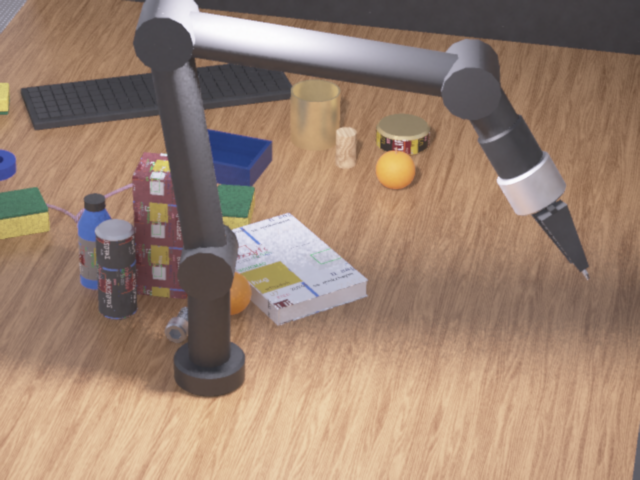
**Which is nearest the camera out of the can at pixel <116, 269> and the mug at pixel <314, 114>? Answer in a sentence.**
The can at pixel <116, 269> and the mug at pixel <314, 114> differ in depth, and the closer of them is the can.

**Which is nearest the camera out of the spot at <174, 173> and the sponge at pixel <236, 204>? Answer in a sentence.**
The spot at <174, 173> and the sponge at pixel <236, 204> differ in depth, and the closer of them is the spot at <174, 173>.

**Which is nearest the camera out of the spot at <432, 119> and the bolt at pixel <178, 327>? Answer in a sentence.**
The spot at <432, 119> and the bolt at pixel <178, 327> differ in depth, and the closer of them is the bolt at pixel <178, 327>.

**depth of the spot at <250, 280>
No need to be exact. Answer in a sentence.**
The range from the camera to the spot at <250, 280> is 286 cm.

